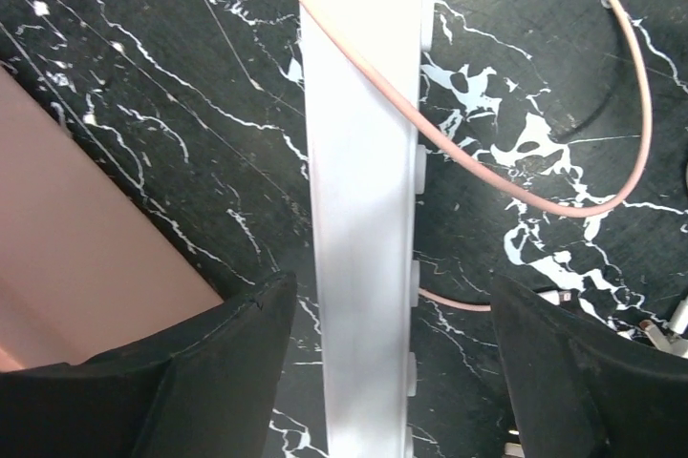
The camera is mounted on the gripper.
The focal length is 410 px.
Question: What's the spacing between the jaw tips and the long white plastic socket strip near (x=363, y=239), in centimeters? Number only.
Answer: 3.2

